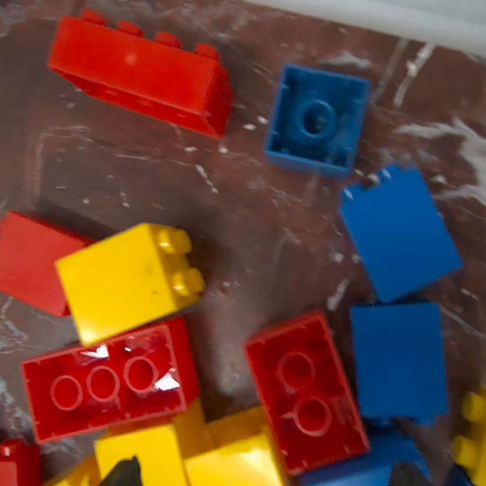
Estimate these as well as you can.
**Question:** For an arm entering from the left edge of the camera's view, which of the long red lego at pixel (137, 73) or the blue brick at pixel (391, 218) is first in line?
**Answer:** the long red lego

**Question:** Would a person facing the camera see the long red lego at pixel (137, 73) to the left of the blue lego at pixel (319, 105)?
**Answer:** no

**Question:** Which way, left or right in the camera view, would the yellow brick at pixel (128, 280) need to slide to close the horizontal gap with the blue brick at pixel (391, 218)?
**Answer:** right

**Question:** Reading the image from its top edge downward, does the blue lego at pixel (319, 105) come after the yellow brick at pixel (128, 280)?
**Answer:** no

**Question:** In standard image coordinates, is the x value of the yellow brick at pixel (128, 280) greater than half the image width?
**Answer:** no

